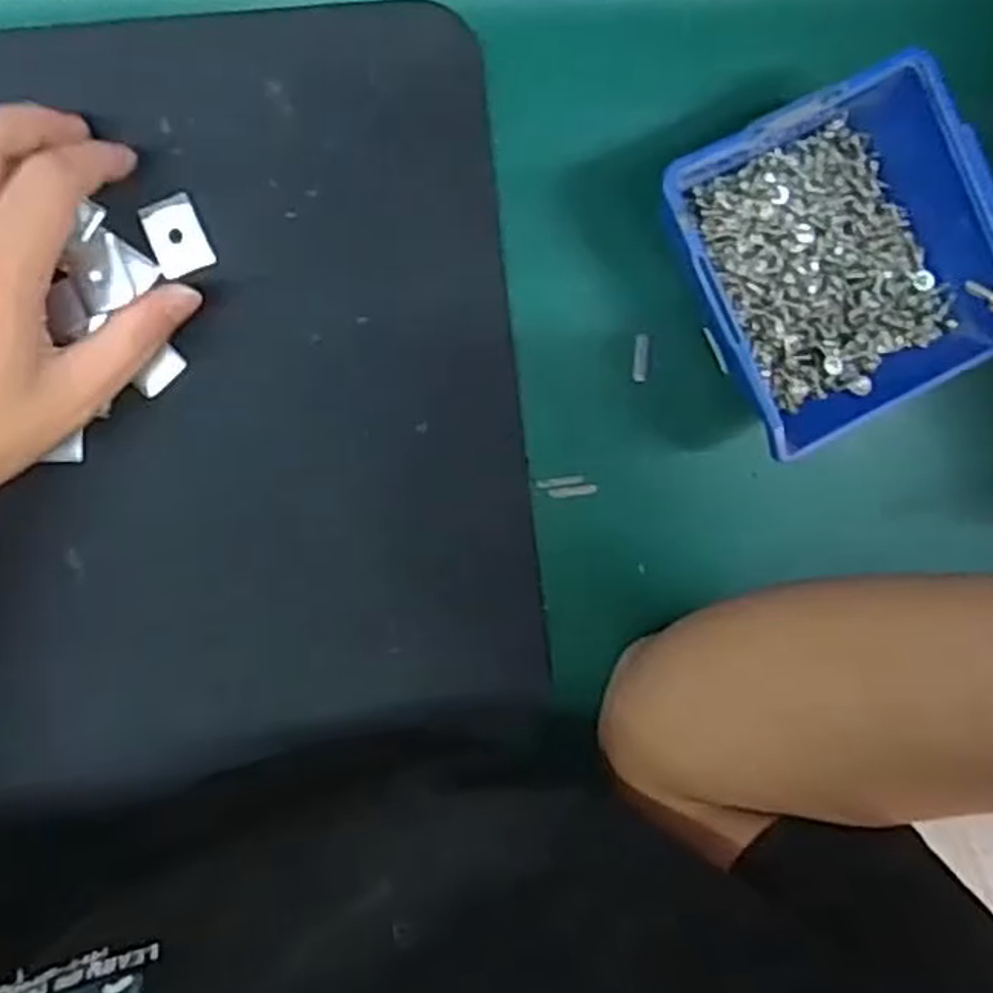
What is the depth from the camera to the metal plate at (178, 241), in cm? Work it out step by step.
Opposite edges: (161, 200), (194, 274)
True size across the view ≈ 3.1 cm
Size in pixels = √((194 - 161)² + (274 - 200)²) = 81 px
Focal length ≈ 940 px
Depth = focal length × true size / size in pixels = 940 × 3.1 / 81 = 36.0 cm
